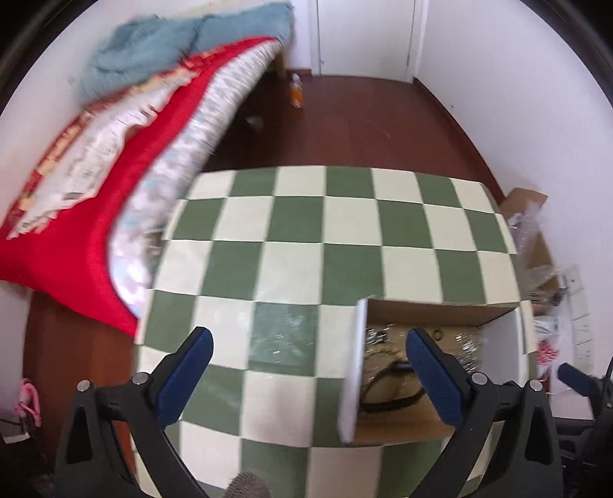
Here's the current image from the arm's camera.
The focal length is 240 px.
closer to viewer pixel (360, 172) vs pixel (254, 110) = pixel (360, 172)
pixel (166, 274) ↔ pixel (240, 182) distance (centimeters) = 18.5
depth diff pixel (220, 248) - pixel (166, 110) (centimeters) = -17.0
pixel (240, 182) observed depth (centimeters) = 35.7
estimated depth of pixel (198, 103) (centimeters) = 50.5
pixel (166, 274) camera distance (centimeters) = 28.5
